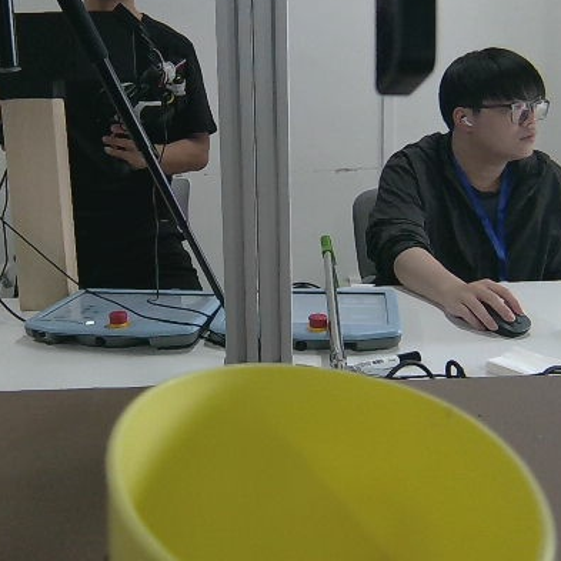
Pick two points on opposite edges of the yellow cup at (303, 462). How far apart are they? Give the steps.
True span ≈ 7.0 cm
Endpoints: (107, 462), (521, 462)
Span in the image = 521 − 107 = 414 px
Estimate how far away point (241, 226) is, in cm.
59.3
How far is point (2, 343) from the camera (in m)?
1.094
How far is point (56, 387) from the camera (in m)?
0.916
